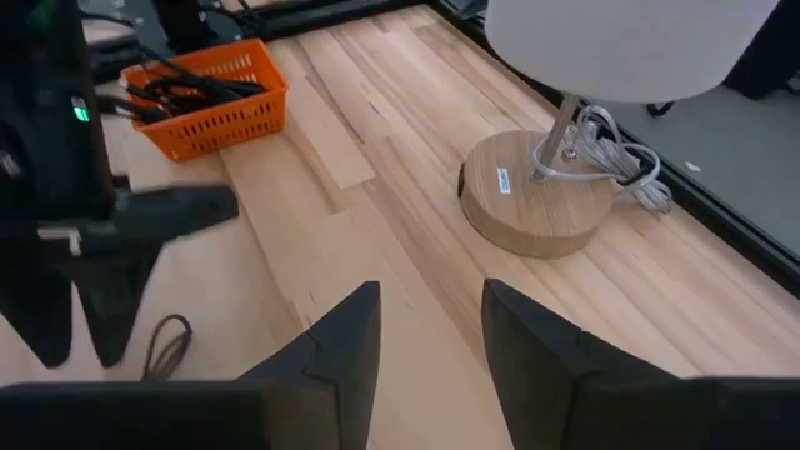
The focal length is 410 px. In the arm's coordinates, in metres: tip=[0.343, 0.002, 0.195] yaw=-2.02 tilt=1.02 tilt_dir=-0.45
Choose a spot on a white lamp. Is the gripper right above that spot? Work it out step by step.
White lamp: at (620, 50)
Going straight down, the gripper lands at: (412, 444)
Offset right in the picture ≈ 0.105 m
Offset up in the picture ≈ 0.145 m
Picture right, in the arm's axes = (cos(yaw), sin(yaw)) = (cos(-2.02), sin(-2.02)) = (-0.434, -0.901)
Picture up, in the arm's axes = (-sin(yaw), cos(yaw)) = (0.901, -0.434)
Move = offset right · picture right + offset up · picture up = 0.105 · (-0.434, -0.901) + 0.145 · (0.901, -0.434) = (0.085, -0.158) m
New position = tip + move = (0.343, 0.002) + (0.085, -0.158) = (0.428, -0.156) m
Distance to move = √(0.085² + (-0.158)²) = 0.179 m
Lined up (within 0.02 m)? 0.179 ≥ 0.02, so no
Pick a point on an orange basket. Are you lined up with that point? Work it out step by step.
Orange basket: at (190, 135)
Going straight down, the gripper lands at: (412, 444)
Offset right in the picture ≈ -0.218 m
Offset up in the picture ≈ 0.271 m
Picture right, in the arm's axes = (cos(yaw), sin(yaw)) = (cos(-2.02), sin(-2.02)) = (-0.434, -0.901)
Picture up, in the arm's axes = (-sin(yaw), cos(yaw)) = (0.901, -0.434)
Move = offset right · picture right + offset up · picture up = -0.218 · (-0.434, -0.901) + 0.271 · (0.901, -0.434) = (0.339, 0.079) m
New position = tip + move = (0.343, 0.002) + (0.339, 0.079) = (0.682, 0.081) m
Distance to move = √(0.339² + 0.079²) = 0.348 m
Lined up (within 0.02 m)? 0.348 ≥ 0.02, so no
